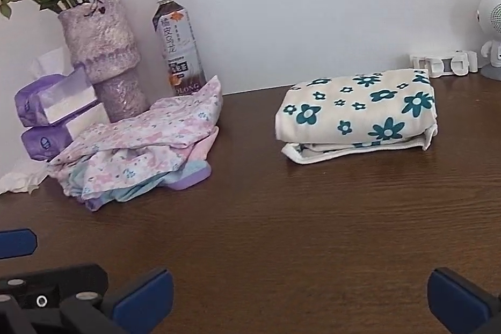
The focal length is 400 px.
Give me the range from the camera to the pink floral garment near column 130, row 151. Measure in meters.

0.479 meters

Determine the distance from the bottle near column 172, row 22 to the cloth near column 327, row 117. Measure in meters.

0.370 meters

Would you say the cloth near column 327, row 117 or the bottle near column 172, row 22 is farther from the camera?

the bottle

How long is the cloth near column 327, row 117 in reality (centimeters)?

16.6 centimeters

